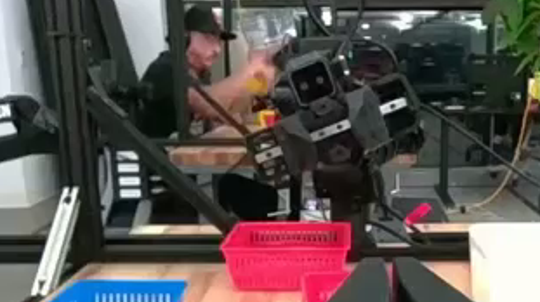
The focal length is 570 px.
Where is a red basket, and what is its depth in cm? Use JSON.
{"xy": [275, 250], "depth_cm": 66.7}
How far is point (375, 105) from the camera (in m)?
0.60
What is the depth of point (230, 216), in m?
0.83
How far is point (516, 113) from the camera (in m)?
4.66
